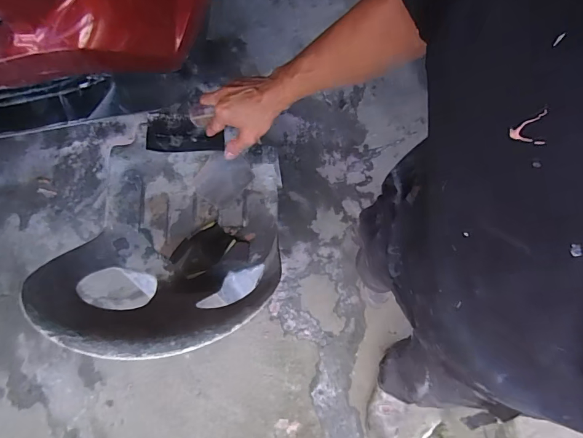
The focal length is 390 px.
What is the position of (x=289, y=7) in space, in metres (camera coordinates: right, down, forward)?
(-0.008, -0.830, 1.521)

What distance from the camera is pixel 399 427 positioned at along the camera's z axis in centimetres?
117.8

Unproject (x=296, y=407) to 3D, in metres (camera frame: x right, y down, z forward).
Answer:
(0.017, 0.600, 1.237)

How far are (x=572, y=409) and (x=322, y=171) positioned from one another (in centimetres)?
117.7

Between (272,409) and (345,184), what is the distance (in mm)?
788

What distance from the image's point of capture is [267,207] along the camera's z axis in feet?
3.00

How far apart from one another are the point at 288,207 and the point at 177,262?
0.55 metres

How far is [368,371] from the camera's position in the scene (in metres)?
1.26

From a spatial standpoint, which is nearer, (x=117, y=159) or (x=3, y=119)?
(x=117, y=159)

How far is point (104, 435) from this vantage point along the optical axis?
118.2 centimetres

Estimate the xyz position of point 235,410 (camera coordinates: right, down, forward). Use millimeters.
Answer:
(-177, 603, 1223)

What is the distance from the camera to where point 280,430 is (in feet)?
4.00

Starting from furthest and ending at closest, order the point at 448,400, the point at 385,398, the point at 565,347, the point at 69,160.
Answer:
1. the point at 69,160
2. the point at 385,398
3. the point at 448,400
4. the point at 565,347

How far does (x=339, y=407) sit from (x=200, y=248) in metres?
0.73

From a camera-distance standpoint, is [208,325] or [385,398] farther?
[385,398]

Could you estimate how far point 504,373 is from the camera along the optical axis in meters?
0.29

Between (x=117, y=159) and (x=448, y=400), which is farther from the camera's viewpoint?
(x=117, y=159)

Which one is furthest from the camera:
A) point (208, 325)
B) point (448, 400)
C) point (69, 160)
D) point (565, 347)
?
point (69, 160)

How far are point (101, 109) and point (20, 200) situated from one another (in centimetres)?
54.4

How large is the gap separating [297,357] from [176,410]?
40.9 cm

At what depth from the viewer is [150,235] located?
0.91 m

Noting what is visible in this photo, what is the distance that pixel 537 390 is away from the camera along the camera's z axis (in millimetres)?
277

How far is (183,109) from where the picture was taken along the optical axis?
4.645 ft
